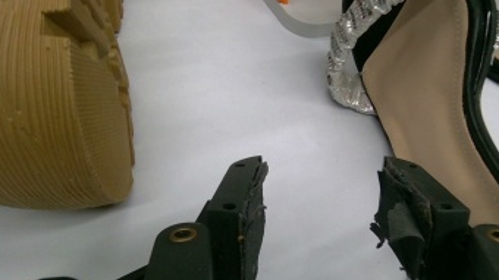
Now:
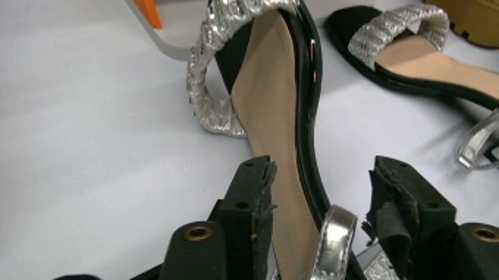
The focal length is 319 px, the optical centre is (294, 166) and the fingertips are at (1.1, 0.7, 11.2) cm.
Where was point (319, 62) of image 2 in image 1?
[493, 34]
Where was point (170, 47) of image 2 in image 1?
[297, 22]
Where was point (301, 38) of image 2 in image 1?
[478, 7]
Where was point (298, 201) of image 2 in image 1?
[472, 170]
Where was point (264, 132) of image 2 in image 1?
[405, 106]
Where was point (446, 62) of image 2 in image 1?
out of view
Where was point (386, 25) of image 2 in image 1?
out of view
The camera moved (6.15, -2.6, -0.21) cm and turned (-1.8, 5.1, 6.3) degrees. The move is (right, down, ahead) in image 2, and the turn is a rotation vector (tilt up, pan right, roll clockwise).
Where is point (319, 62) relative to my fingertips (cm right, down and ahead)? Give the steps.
Same point in image 1: (493, 34)
Lens distortion: small
With the camera's turn undone = (493, 34) rotated by (1.8, -5.1, -6.3) degrees = (443, 10)
Disparity in x = 443 - 319 = 124 px
Pixels from centre = 443 - 294 = 149 px
Depth = (focal length × move right - pixels from centre × move ahead) / disparity = (319 × 6.15 - 149 × (-0.21)) / 124 = (1961.85 - (-31.29)) / 124 = 1993.14 / 124 = 16.1 cm
Right of the camera = (x - centre x) × depth / focal length = (319 - 294) × 16.1 / 319 = 1.3 cm
Down from the camera = (y - centre y) × depth / focal length = (62 - 166) × 16.1 / 319 = -5.2 cm
Offset = (right, down, depth) - fingertips = (1.3, -5.2, 16.1) - (1.1, 0.7, 11.2) = (0.2, -5.9, 4.9) cm
If I closed now, would that point be between the fingertips? no
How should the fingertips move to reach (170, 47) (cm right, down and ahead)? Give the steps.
Same point in image 1: (297, 22)
Lens distortion: small
With the camera's turn undone = (297, 22) rotated by (1.8, -5.1, -6.3) degrees = (252, 11)
Disparity in x = 252 - 170 = 82 px
Pixels from centre = 252 - 294 = -42 px
Depth = (focal length × move right - pixels from centre × move ahead) / disparity = (319 × 6.15 - (-42) × (-0.21)) / 82 = (1961.85 - 8.82) / 82 = 1953.03 / 82 = 23.8 cm
Right of the camera = (x - centre x) × depth / focal length = (170 - 294) × 23.8 / 319 = -9.3 cm
Down from the camera = (y - centre y) × depth / focal length = (47 - 166) × 23.8 / 319 = -8.9 cm
Offset = (right, down, depth) - fingertips = (-9.3, -8.9, 23.8) - (1.1, 0.7, 11.2) = (-10.4, -9.6, 12.6) cm
If I closed now, would that point be between the fingertips? no
